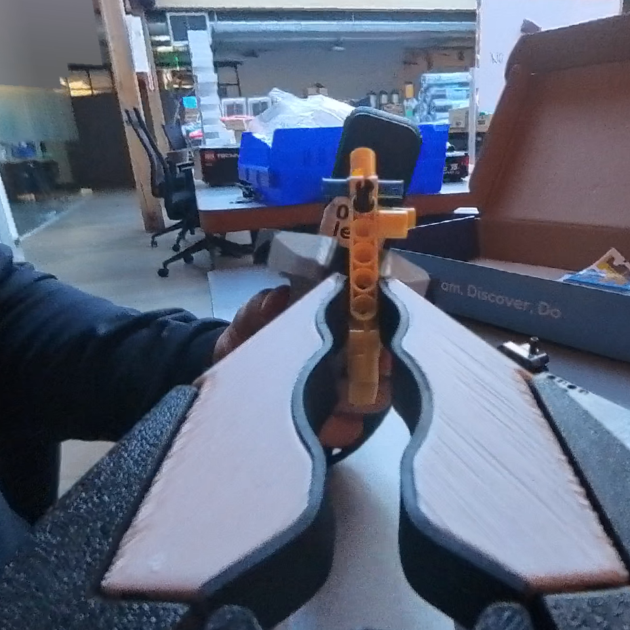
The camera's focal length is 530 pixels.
The open cardboard box at (x=626, y=183) is how far from the spot at (x=280, y=120) in mm? No need to be exact.
I'd say 494 millimetres.

Compare the depth of the spot at (x=602, y=573) and the open cardboard box at (x=626, y=183). Which is farther?
The open cardboard box at (x=626, y=183) is the more distant one.

From the camera, how far is the spot at (x=297, y=294) in mm? No need to be exact.
I'd say 215 millimetres.

Report the depth value at the spot at (x=47, y=484). Report lengths in mm. No need to be exact.
The spot at (x=47, y=484) sits about 512 millimetres away.

Report the depth value at the spot at (x=480, y=347). Report lengths in mm. No need to be exact.
I'd say 103 millimetres.

Compute the depth of the spot at (x=152, y=286) in camera coordinates. Report lengths in mm. No need to be exact.
About 3544 millimetres.

